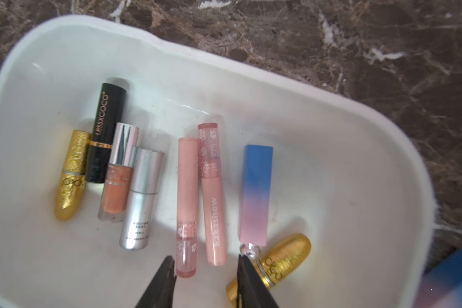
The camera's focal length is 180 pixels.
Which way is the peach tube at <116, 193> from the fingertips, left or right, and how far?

Looks like 7.2 centimetres left.

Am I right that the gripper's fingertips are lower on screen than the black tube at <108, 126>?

Yes.

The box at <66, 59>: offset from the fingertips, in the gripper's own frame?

Move the gripper 9.8 centimetres left, 8.4 centimetres up and 7.5 centimetres forward.

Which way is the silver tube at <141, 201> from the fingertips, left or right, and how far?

Looks like 5.1 centimetres left.

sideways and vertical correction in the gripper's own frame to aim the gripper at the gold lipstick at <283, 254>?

You'd move 5.9 centimetres right and 3.9 centimetres down.

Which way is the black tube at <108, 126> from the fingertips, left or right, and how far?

Looks like 8.1 centimetres left.

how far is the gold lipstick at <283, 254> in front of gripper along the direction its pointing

Looks like 2.6 centimetres.

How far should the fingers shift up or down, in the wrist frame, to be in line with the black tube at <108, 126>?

That's 3.6 centimetres up, gripper frame.

